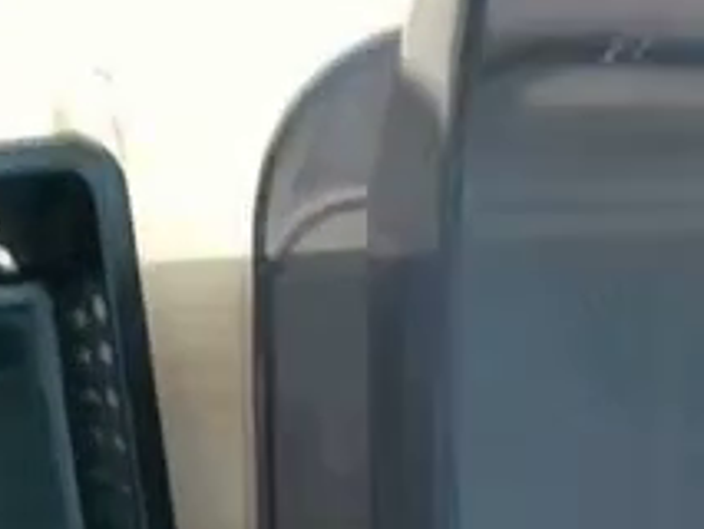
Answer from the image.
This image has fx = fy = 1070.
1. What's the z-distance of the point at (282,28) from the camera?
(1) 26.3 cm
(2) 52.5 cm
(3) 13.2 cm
(1)
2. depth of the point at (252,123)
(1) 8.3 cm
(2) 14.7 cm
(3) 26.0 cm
(3)
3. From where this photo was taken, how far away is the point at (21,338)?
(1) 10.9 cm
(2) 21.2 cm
(2)
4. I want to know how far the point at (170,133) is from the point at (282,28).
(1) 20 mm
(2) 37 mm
(2)
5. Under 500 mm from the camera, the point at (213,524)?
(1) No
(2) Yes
(2)
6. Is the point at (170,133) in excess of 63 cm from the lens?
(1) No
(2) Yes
(1)
